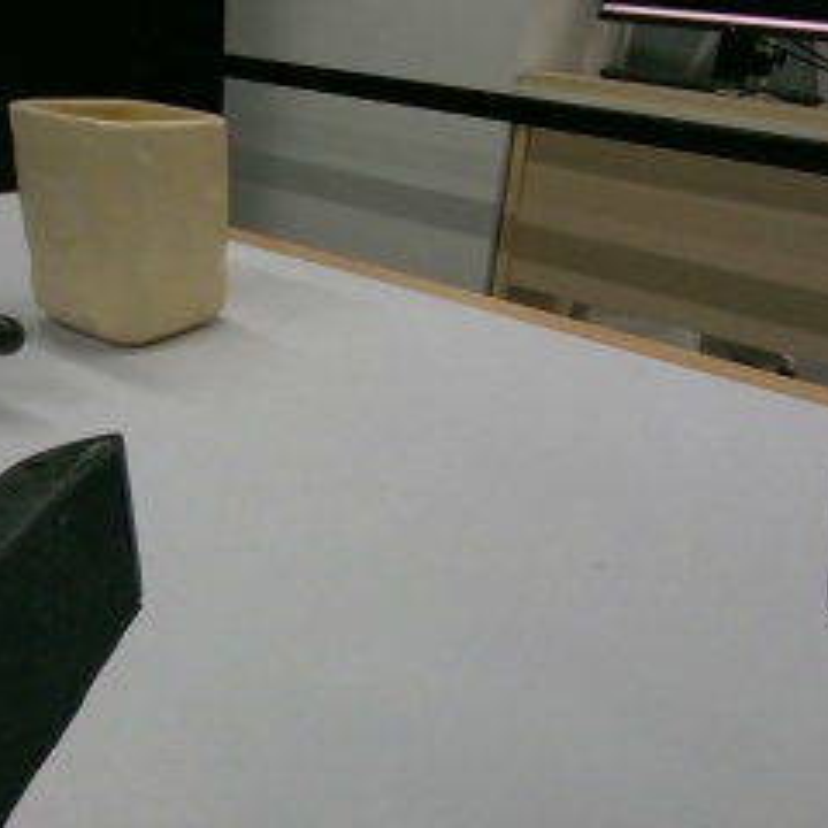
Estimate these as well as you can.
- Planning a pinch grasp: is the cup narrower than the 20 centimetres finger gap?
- Yes.
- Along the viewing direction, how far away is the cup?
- 34.0 centimetres.
